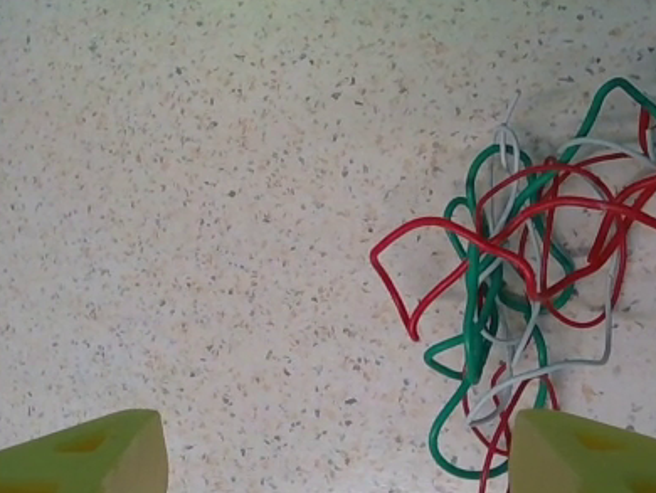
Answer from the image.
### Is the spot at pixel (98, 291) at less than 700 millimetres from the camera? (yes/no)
Yes

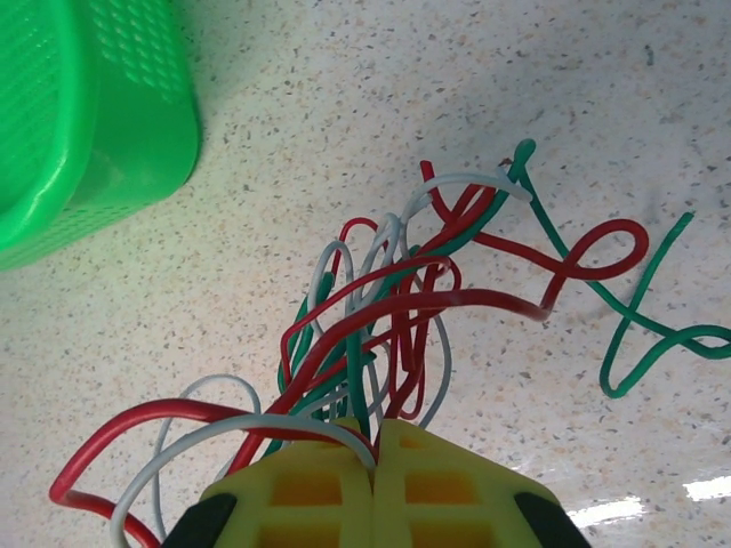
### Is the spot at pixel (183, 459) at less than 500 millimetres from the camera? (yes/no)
Yes

